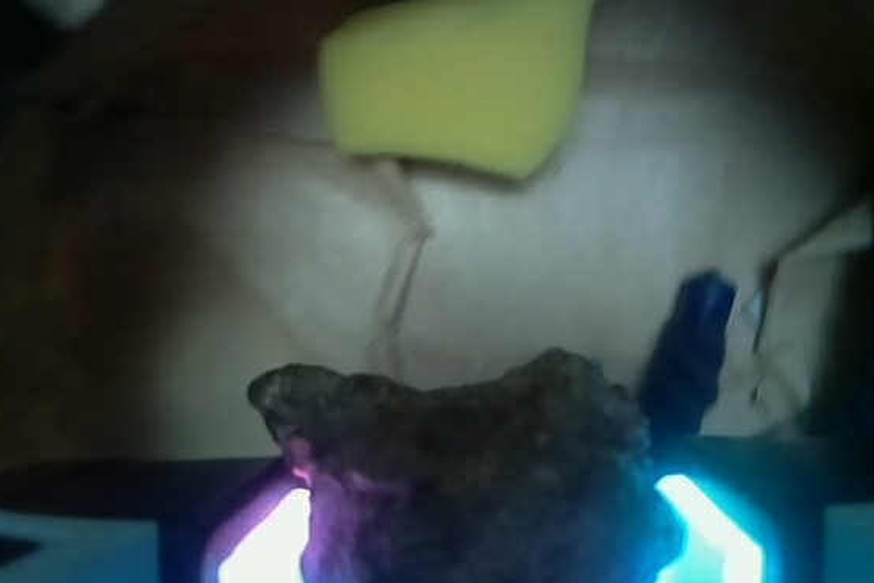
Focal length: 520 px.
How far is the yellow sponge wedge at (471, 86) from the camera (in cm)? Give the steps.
Actual size ≈ 6.3 cm
Edge pixels: (332, 125), (584, 56)
Size in pixels = √((584 − 332)² + (125 − 56)²) = 261 px
Distance = focal length × actual size / size in pixels = 520 × 6.3 / 261 = 12.6 cm
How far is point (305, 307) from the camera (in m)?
0.142
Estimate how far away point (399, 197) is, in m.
0.137
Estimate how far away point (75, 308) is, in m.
0.134
